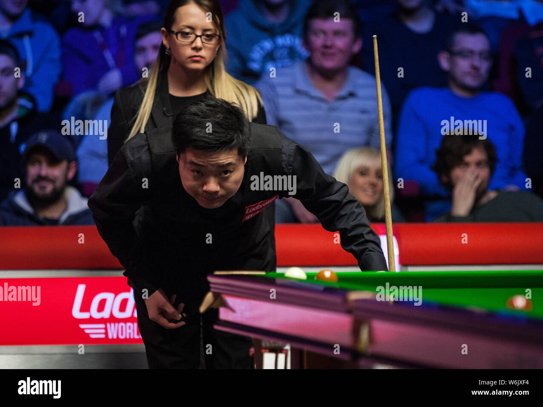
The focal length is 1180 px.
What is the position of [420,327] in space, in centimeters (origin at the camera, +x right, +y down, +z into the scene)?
(28, 23, 219)

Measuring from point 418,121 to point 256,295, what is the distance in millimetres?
6702

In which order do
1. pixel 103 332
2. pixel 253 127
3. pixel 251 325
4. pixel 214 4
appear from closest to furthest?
pixel 251 325 < pixel 253 127 < pixel 214 4 < pixel 103 332

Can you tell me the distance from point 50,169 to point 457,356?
7.29 m

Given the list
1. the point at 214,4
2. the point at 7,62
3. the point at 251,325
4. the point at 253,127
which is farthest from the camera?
the point at 7,62

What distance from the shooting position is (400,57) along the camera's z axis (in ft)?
31.5

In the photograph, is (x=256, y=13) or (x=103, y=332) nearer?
(x=103, y=332)

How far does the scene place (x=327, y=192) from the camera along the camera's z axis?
12.6ft

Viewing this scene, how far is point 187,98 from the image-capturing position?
4602 millimetres

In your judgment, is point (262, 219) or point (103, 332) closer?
point (262, 219)

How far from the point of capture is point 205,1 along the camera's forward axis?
4.54 metres

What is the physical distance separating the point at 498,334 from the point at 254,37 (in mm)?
7615

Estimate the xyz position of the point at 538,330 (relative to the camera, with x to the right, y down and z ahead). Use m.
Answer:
(0.42, 0.20, 1.85)

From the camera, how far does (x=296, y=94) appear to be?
364 inches

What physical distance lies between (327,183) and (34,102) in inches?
230

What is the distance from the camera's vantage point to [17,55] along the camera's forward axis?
926 cm

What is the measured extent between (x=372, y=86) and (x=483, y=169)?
1.11 meters

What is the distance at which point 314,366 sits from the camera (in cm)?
300

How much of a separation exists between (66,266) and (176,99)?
2.14 meters

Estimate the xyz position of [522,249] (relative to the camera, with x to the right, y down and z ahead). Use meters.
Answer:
(1.53, 0.28, 7.17)

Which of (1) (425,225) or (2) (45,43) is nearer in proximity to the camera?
(1) (425,225)

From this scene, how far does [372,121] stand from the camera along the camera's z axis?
920cm

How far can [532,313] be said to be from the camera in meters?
2.16
